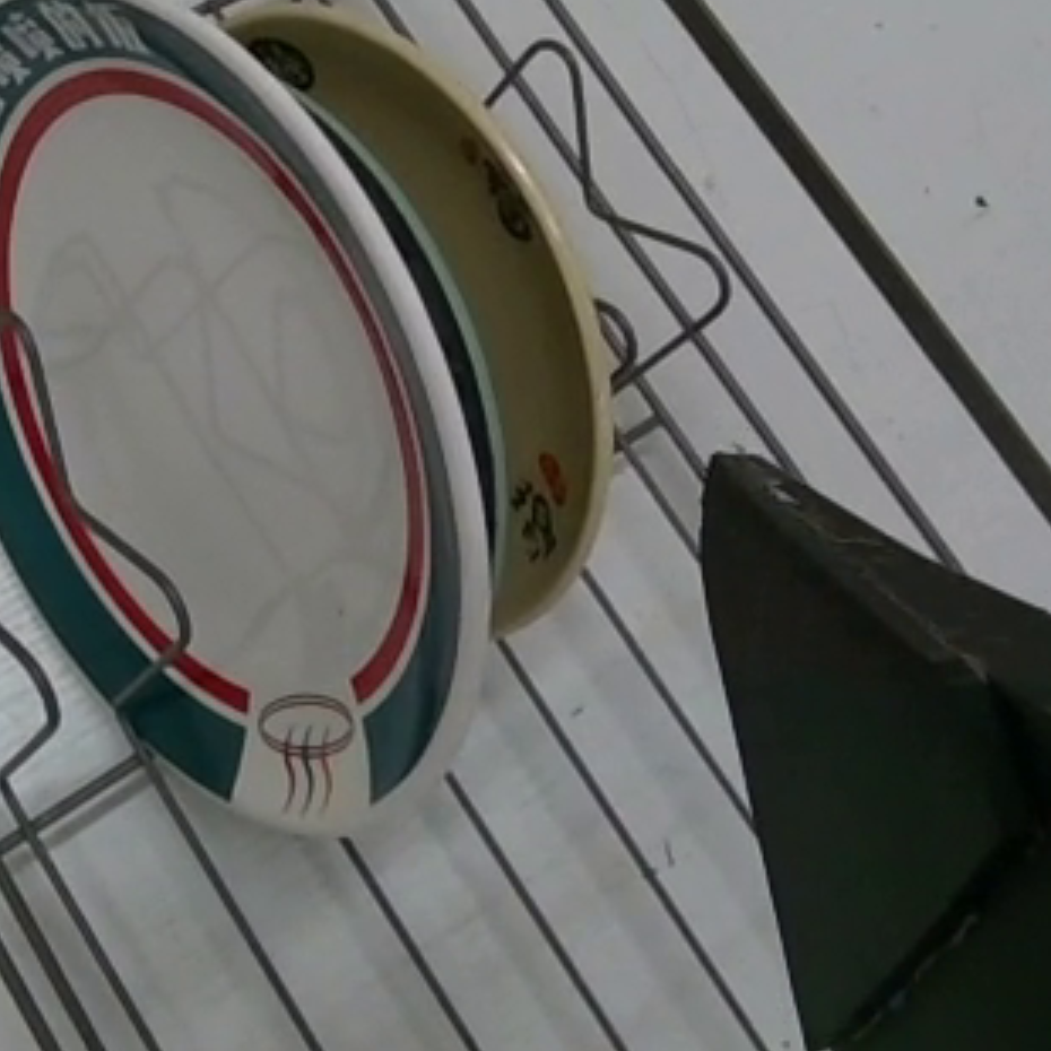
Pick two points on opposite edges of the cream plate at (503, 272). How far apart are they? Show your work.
Real span ≈ 11.9 cm
Edges: (345, 11), (587, 557)
Apparent span = sqrt((587 - 345)^2 + (557 - 11)^2) = 597 px
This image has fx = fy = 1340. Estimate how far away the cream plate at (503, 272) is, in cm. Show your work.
Depth = focal length * real span / apparent span = 1340 * 11.9 / 597 = 26.7 cm
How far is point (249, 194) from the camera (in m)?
0.240
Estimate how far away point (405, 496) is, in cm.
23.1
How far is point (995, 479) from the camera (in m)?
0.415
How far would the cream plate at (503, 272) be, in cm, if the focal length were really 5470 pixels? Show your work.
Depth = focal length * real span / apparent span = 5470 * 11.9 / 597 = 109.0 cm
